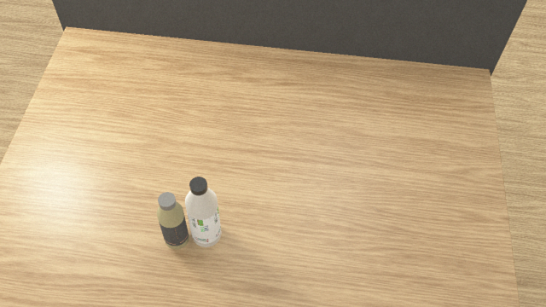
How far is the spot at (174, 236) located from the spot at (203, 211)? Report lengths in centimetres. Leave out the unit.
9.9
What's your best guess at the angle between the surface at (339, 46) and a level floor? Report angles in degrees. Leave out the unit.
90
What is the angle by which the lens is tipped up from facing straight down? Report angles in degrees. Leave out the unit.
35
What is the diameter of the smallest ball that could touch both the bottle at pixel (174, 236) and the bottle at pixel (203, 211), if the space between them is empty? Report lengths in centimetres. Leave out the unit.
0.5
